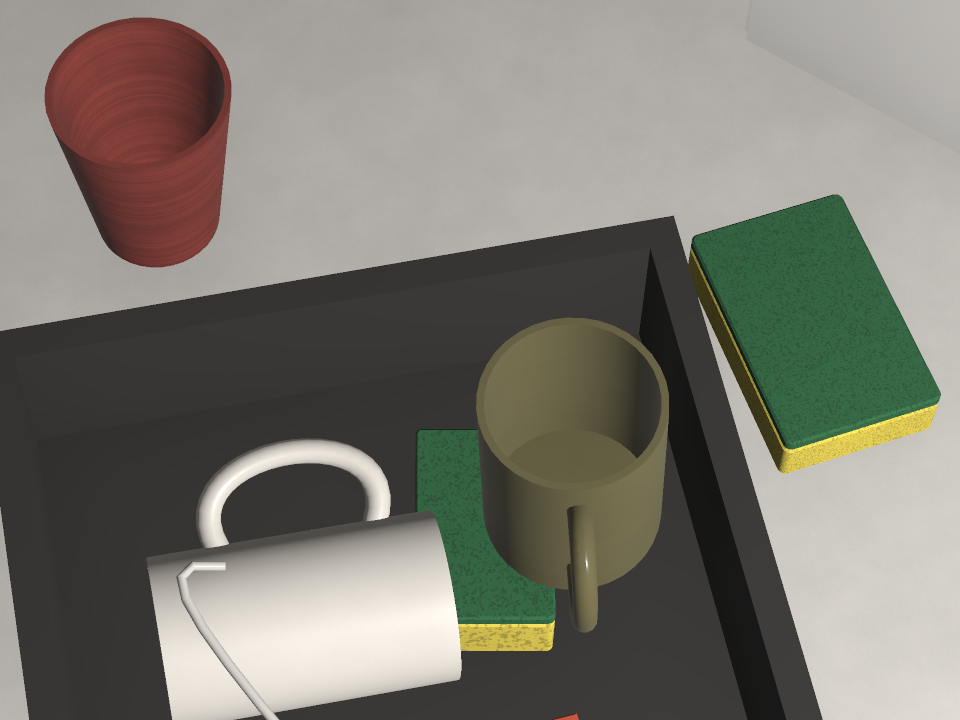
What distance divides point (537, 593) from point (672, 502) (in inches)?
3.62

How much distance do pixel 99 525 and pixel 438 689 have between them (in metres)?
0.17

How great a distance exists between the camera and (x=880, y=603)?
3.709 feet

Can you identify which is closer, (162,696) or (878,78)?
(162,696)

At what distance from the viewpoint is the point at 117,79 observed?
118.2 cm

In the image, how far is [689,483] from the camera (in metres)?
1.14

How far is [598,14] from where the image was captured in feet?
4.22

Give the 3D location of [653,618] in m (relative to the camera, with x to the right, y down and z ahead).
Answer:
(0.074, 0.110, 1.122)

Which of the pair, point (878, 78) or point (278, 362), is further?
point (878, 78)

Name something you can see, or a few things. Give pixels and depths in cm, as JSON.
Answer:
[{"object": "mug", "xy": [572, 432], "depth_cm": 111.9}]

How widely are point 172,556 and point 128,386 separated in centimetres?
13.0

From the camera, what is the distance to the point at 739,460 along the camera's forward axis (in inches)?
42.49

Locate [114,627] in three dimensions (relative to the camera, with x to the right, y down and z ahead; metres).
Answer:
(-0.154, 0.113, 1.117)

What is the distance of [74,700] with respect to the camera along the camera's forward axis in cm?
109.8

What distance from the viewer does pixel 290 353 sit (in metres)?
1.14

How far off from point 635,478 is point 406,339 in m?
0.18

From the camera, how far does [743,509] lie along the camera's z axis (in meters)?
1.07

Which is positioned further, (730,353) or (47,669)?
(730,353)
